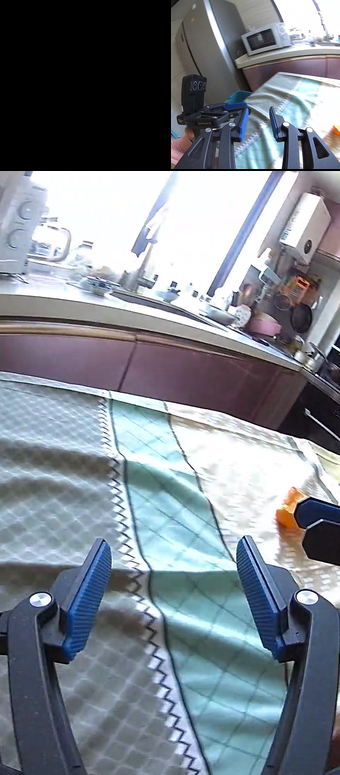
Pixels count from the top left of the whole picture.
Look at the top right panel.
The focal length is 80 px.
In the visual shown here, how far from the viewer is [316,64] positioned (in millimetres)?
461

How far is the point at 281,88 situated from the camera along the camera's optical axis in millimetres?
319

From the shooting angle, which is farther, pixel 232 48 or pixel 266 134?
pixel 232 48

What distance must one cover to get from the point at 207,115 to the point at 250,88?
2.506ft

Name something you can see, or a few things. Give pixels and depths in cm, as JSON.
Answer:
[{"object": "tall grey fridge", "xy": [205, 45], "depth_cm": 56.7}]

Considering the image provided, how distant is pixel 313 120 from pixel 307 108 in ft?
0.149

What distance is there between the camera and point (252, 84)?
772mm

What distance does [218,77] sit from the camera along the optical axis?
2.425 ft

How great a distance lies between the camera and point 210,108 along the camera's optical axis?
16.5cm

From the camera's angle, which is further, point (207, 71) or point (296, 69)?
point (207, 71)

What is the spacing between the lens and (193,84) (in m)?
0.130

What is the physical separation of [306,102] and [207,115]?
26.6cm

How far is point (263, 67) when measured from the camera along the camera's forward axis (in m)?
0.632

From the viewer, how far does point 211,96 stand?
3.359ft

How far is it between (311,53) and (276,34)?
0.353 metres

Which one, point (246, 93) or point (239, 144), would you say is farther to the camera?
point (246, 93)

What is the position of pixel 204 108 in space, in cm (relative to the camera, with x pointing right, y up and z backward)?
(-12.4, -5.5, -15.8)

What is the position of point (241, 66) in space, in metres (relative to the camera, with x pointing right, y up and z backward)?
(-0.120, 0.161, -0.691)
